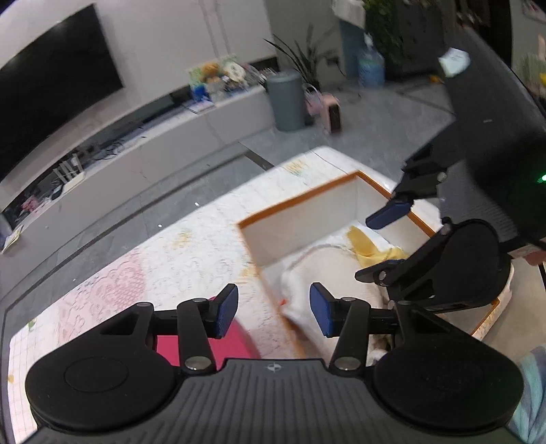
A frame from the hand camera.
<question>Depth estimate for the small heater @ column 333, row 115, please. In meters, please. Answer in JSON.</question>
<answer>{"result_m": 1.38}</answer>
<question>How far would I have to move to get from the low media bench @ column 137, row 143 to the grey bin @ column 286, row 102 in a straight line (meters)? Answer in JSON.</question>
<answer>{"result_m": 0.97}</answer>
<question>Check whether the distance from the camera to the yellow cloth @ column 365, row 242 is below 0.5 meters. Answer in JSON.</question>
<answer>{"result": true}</answer>
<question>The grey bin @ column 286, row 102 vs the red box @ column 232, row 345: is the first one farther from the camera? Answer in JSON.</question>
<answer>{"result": true}</answer>
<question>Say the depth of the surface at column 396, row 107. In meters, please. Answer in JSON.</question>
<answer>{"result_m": 1.64}</answer>
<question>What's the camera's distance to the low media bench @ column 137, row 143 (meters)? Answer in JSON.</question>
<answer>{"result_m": 1.35}</answer>
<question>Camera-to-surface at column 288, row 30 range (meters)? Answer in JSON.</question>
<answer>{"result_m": 1.55}</answer>
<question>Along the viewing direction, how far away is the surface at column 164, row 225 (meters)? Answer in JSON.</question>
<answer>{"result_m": 1.20}</answer>
